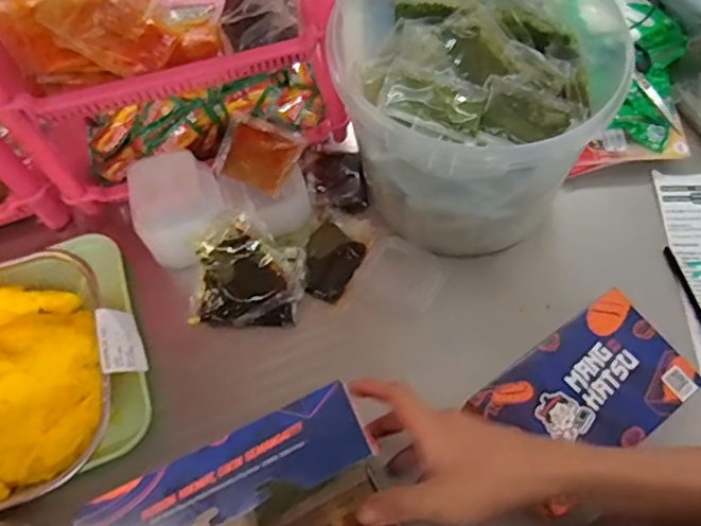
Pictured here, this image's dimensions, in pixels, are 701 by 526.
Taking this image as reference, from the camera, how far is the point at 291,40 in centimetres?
55.4

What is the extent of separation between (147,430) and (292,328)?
149mm

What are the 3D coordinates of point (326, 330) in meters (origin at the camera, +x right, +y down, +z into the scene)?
(-0.021, 0.063, 0.634)

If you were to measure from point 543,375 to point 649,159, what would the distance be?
0.303 meters

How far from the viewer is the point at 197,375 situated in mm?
622

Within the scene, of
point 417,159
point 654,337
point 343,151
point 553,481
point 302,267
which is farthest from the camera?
point 343,151

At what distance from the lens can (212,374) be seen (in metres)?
0.624

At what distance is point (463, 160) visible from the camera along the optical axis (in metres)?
0.441

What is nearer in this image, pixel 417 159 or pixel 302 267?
pixel 417 159

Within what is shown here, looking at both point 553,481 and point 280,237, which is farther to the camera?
point 280,237

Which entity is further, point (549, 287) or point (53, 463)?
point (549, 287)

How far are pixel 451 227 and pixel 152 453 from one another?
0.333 m

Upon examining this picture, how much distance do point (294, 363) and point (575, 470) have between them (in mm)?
298

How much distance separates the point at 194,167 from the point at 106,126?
178 millimetres

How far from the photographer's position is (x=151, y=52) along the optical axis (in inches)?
22.53

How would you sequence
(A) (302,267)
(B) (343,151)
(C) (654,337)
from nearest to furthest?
(C) (654,337) < (A) (302,267) < (B) (343,151)

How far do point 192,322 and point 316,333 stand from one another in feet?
0.387

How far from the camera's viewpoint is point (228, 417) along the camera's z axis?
62.0 centimetres

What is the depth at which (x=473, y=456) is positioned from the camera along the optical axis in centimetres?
44.4

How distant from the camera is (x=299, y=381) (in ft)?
2.056

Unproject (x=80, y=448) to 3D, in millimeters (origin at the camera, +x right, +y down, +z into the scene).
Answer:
(-223, 151, 586)

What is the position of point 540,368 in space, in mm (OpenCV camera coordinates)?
(166, 90, 538)

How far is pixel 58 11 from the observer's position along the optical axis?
0.548 m
